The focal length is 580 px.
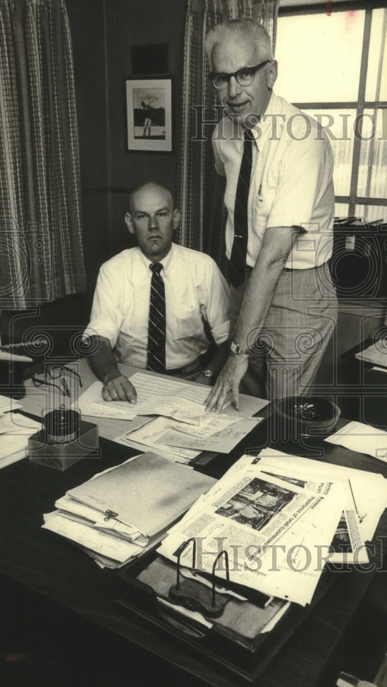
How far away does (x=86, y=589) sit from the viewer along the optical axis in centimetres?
97

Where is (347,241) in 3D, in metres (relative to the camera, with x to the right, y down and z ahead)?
(0.76, -0.50, 2.83)

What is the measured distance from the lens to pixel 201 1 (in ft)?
10.5

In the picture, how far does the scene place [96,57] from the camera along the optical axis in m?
3.65

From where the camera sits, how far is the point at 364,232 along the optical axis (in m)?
2.81

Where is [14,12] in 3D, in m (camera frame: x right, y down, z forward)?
(-0.94, -1.73, 3.03)

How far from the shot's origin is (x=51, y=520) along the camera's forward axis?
113 centimetres

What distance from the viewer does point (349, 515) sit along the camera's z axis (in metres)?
1.08

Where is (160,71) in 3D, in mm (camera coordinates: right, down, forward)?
(-200, -1636, 3484)

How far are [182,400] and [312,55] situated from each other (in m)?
2.36

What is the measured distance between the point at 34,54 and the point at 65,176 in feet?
2.20

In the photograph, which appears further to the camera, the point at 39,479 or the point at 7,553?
the point at 39,479

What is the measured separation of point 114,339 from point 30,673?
122 centimetres

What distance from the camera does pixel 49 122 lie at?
3329 millimetres

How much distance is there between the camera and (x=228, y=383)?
1.67 m

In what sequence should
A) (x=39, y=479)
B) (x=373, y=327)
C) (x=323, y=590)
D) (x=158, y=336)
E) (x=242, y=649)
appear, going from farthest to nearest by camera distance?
(x=373, y=327) > (x=158, y=336) > (x=39, y=479) > (x=323, y=590) > (x=242, y=649)

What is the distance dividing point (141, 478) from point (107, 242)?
2980 millimetres

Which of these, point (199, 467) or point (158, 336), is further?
point (158, 336)

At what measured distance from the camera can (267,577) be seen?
2.97ft

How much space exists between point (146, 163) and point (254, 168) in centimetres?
174

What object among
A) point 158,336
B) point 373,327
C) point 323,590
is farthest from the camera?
point 373,327

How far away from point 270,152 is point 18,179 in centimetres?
170

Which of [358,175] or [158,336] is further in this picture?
[358,175]
